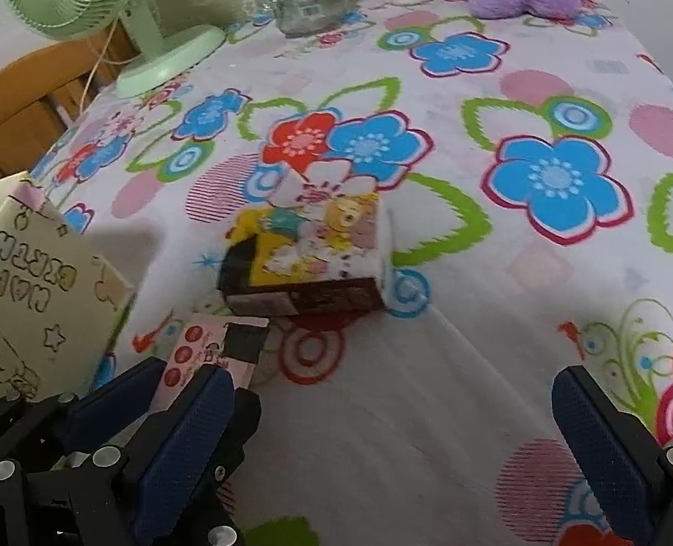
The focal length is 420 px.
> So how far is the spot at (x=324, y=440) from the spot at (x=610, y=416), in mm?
102 mm
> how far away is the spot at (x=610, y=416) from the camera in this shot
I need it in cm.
7.7 cm
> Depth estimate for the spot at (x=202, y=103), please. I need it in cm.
36.2 cm
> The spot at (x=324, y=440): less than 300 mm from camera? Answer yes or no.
yes
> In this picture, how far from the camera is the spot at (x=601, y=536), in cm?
9.5 cm
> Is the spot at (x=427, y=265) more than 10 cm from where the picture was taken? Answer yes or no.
yes
